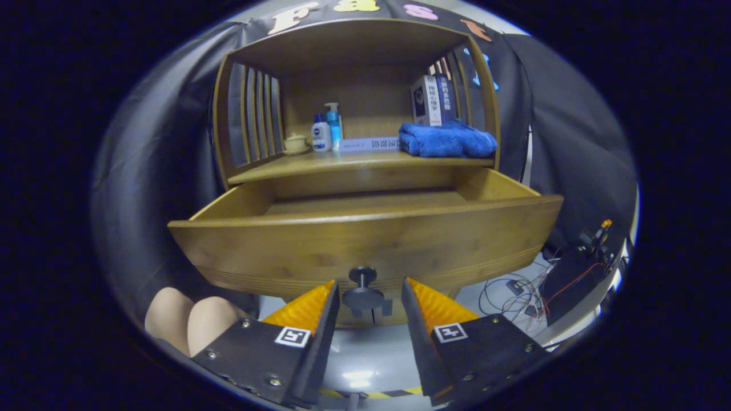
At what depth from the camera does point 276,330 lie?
0.061 metres

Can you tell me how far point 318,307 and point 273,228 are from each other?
8.9 centimetres

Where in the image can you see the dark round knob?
(365, 293)

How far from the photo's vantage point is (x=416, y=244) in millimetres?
161

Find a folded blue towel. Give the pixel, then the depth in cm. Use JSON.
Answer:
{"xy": [446, 140], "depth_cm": 27.1}

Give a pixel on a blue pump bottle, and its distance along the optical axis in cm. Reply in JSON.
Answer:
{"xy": [333, 125], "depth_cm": 49.7}

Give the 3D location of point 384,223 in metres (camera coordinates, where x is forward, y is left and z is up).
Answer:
(0.148, -0.010, -0.010)

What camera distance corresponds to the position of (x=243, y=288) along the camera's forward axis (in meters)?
0.188

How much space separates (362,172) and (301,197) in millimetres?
182

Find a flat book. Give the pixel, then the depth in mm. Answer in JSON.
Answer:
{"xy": [368, 144], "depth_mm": 444}

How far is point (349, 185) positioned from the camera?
1.519ft

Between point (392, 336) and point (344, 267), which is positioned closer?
point (344, 267)

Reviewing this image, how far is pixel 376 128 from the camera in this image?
0.572 metres

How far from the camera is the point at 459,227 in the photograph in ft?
0.510

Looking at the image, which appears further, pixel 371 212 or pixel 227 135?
pixel 227 135

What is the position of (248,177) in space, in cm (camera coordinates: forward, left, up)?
(29.8, 23.7, 7.9)

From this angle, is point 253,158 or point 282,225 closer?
point 282,225

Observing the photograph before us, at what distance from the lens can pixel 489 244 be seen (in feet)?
0.561

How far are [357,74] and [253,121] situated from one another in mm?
393

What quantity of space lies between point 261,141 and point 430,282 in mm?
556

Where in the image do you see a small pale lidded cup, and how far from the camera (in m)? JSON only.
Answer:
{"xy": [295, 142], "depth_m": 0.496}

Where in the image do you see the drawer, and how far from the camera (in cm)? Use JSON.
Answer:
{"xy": [365, 251], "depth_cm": 16.1}

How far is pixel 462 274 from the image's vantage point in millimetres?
188
